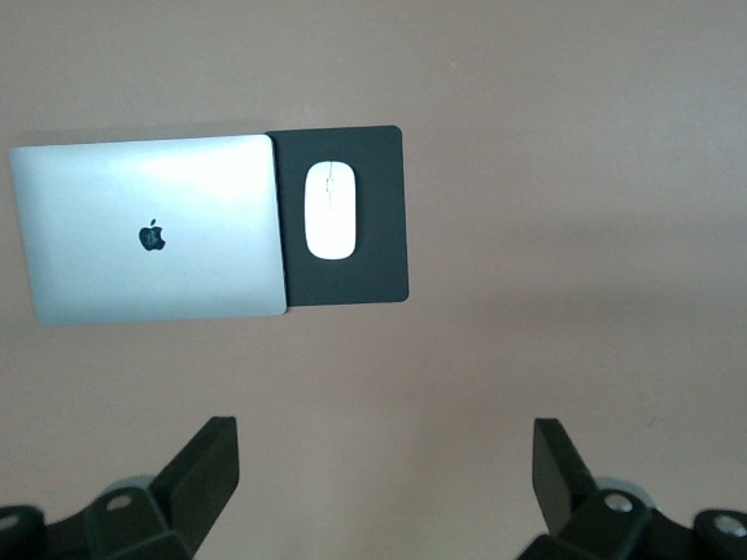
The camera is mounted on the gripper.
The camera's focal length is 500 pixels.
### which one is shorter in length in real life, the white mouse or the laptop?
the white mouse

### If the laptop stays put, which way does the white mouse go to reach it, right or left?
left

